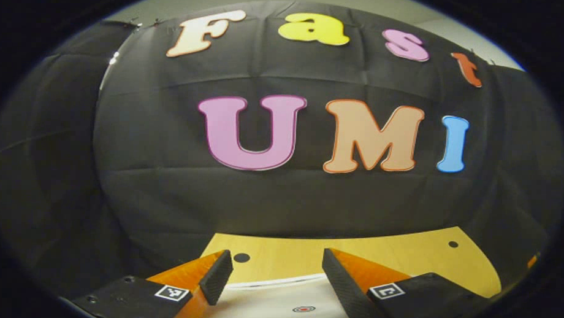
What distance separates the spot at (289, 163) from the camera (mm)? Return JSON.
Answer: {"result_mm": 588}
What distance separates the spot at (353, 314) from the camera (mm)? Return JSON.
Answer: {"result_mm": 63}
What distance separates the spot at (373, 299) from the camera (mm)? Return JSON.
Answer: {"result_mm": 58}
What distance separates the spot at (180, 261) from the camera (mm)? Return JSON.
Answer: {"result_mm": 696}
